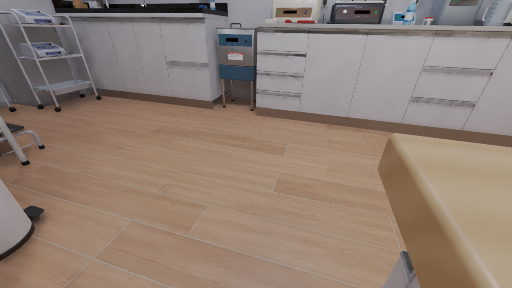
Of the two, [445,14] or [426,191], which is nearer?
[426,191]

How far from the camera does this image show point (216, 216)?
102.7 cm

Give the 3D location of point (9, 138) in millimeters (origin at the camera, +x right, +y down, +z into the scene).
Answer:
(-1511, -34, 1274)

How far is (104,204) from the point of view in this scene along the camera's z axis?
108.3cm

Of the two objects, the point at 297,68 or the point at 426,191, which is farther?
the point at 297,68

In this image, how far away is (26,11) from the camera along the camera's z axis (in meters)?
1.972

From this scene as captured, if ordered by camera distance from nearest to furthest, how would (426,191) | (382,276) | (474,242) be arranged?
(474,242) < (426,191) < (382,276)

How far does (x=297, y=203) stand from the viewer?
1114 millimetres

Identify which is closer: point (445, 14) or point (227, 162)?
point (227, 162)

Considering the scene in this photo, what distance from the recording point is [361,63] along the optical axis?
172.8 centimetres

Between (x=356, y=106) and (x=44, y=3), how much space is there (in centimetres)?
340.1

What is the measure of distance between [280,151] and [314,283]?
0.941 meters

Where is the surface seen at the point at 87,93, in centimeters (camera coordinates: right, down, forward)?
(-225.0, -67.4, 277.5)

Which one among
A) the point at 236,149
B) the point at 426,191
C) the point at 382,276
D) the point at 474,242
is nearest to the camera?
the point at 474,242

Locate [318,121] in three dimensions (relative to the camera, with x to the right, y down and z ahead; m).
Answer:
(0.625, -0.225, 2.078)

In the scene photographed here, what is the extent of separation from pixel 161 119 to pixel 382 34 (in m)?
2.081

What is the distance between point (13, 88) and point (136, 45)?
1476 mm

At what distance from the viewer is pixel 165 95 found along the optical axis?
96.52 inches

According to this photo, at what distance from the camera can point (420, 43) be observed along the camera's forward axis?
5.120 feet

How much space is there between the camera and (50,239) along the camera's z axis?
2.955ft

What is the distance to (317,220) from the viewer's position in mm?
1017

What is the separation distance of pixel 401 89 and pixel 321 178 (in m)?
1.128

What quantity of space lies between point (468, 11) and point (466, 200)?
2.368 m
